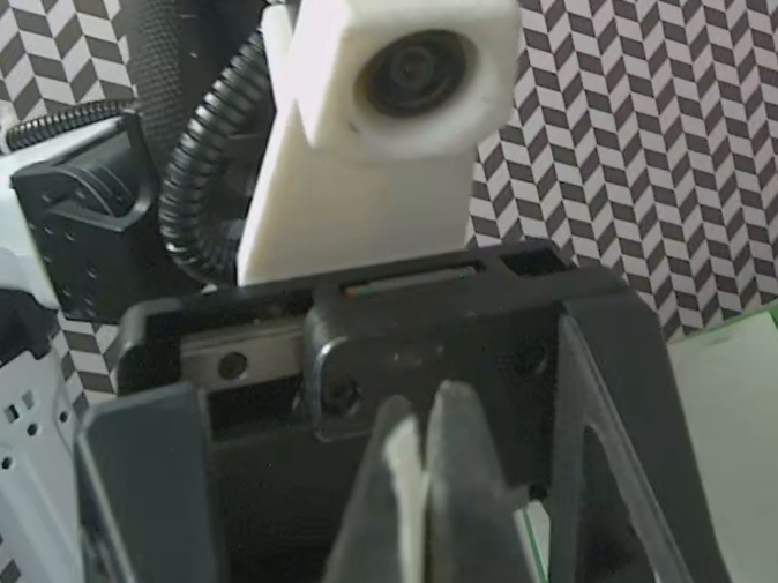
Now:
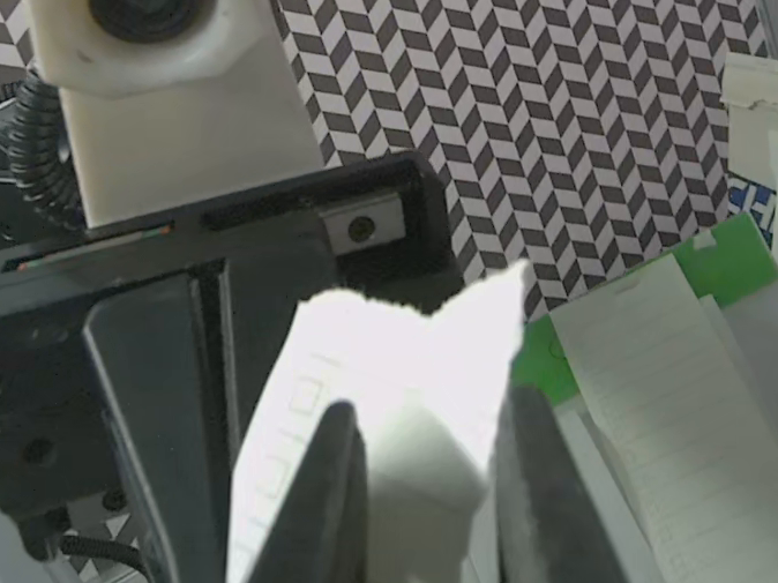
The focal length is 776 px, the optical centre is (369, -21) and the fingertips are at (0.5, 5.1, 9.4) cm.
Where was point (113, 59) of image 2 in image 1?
[373, 130]
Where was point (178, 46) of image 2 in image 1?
[427, 123]
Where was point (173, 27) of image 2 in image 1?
[427, 103]
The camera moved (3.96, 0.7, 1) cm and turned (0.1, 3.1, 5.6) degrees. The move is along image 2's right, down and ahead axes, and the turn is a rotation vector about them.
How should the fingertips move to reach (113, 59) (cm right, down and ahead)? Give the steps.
Match in image 1: (373, 130)
Lens distortion: small
Without the rotation = (373, 130) rotated by (-0.1, -3.1, -5.6) degrees = (346, 132)
Shift in x = 346 - 113 = 233 px
Pixels from centre = 346 - 369 = -23 px
Depth = (focal length * move right - pixels from centre * move ahead) / shift = (776 * 3.96 - (-23) * 1) / 233 = (3072.96 - (-23)) / 233 = 3095.96 / 233 = 13.3 cm
Right of the camera = (x - centre x) * depth / focal length = (113 - 369) * 13.3 / 776 = -4.4 cm
Down from the camera = (y - centre y) * depth / focal length = (59 - (-21)) * 13.3 / 776 = 1.4 cm
Offset = (right, down, depth) - fingertips = (-4.4, 1.4, 13.3) - (0.5, 5.1, 9.4) = (-4.9, -3.7, 3.9) cm
Between the fingers? no
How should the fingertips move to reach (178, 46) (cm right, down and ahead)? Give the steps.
Match in image 1: (427, 123)
Lens distortion: small
Without the rotation = (427, 123) rotated by (-0.1, -3.1, -5.6) degrees = (399, 120)
Shift in x = 399 - 178 = 221 px
Pixels from centre = 399 - 369 = 30 px
Depth = (focal length * move right - pixels from centre * move ahead) / shift = (776 * 3.96 - 30 * 1) / 221 = (3072.96 - 30) / 221 = 3042.96 / 221 = 13.8 cm
Right of the camera = (x - centre x) * depth / focal length = (178 - 369) * 13.8 / 776 = -3.4 cm
Down from the camera = (y - centre y) * depth / focal length = (46 - (-21)) * 13.8 / 776 = 1.2 cm
Offset = (right, down, depth) - fingertips = (-3.4, 1.2, 13.8) - (0.5, 5.1, 9.4) = (-3.9, -3.9, 4.4) cm
Between the fingers? no
